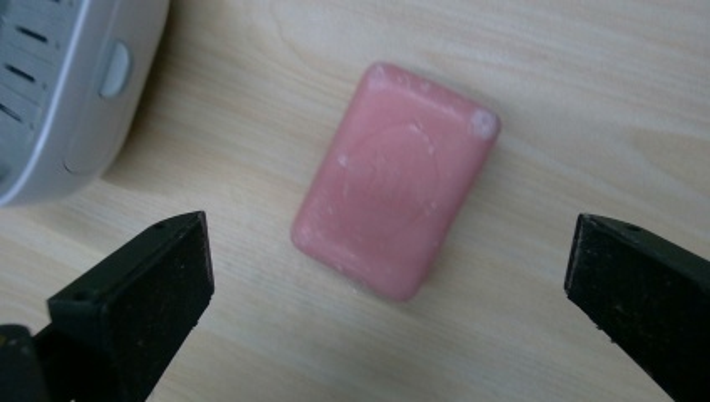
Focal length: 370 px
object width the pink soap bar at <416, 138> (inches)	2.0
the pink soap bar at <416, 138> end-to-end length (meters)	0.076
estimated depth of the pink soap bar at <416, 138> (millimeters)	127
